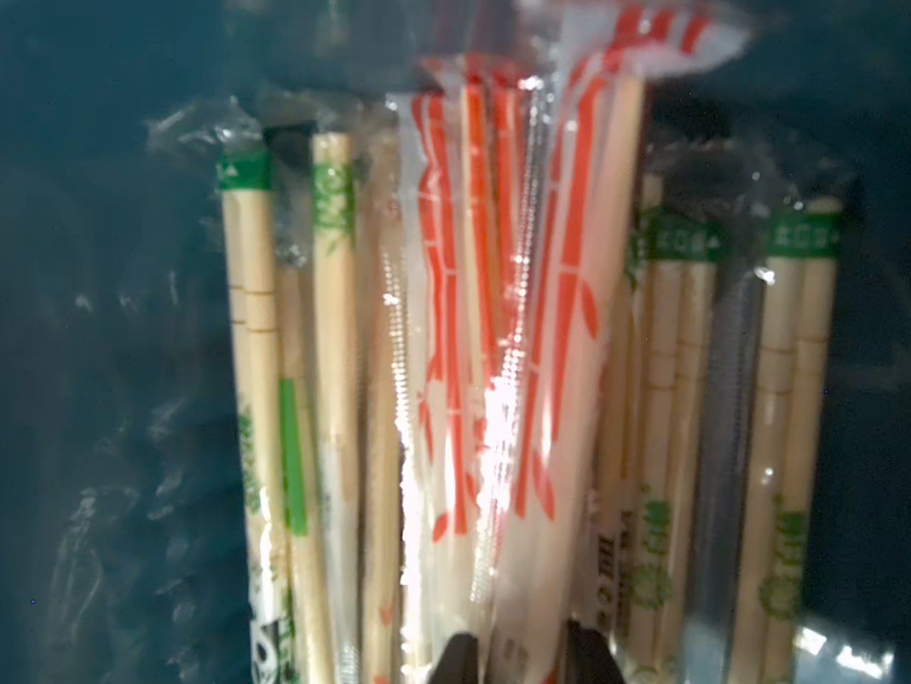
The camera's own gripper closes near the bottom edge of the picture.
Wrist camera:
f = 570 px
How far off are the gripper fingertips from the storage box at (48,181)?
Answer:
4.0 inches
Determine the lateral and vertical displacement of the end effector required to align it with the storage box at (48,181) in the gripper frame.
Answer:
left 2.8 inches, up 2.7 inches
